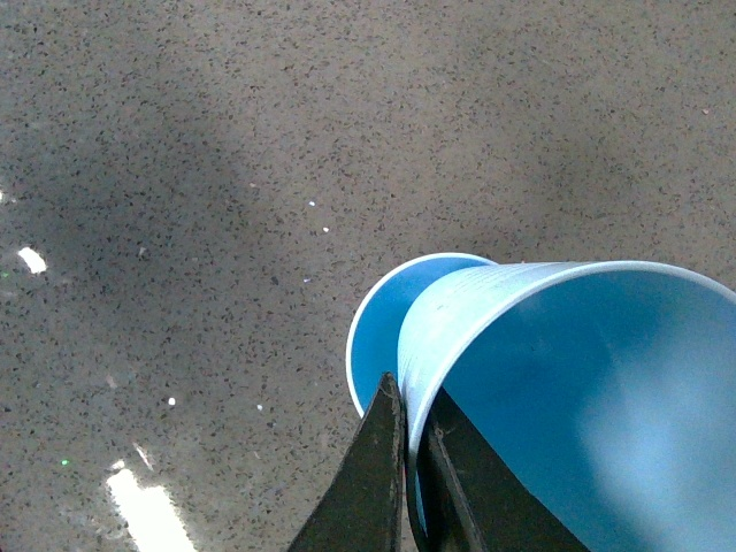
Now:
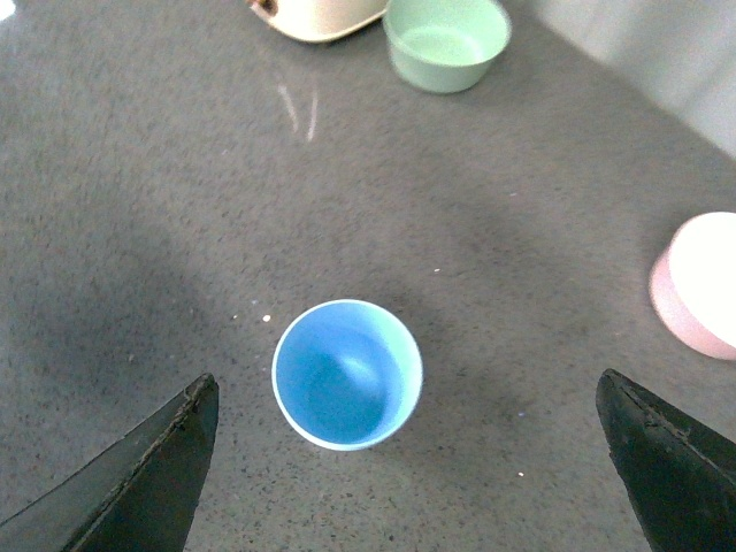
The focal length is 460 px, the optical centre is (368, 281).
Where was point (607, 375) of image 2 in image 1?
on the gripper
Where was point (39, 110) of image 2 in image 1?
out of view
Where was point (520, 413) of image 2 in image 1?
hidden
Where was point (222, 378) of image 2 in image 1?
[256, 302]
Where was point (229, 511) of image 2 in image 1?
[245, 470]
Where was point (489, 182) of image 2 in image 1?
[671, 85]
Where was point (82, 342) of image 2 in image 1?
[80, 217]
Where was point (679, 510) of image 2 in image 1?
on the gripper
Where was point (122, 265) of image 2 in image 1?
[141, 118]
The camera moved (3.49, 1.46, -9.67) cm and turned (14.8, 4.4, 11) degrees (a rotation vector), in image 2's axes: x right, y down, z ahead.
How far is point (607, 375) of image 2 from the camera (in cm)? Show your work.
Same point in image 1: it moves with the camera, so can't triangulate
Depth by eye ≈ 9.7 cm
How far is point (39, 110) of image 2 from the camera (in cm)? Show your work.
Same point in image 1: out of view, so can't triangulate
Depth by eye ≈ 40.0 cm
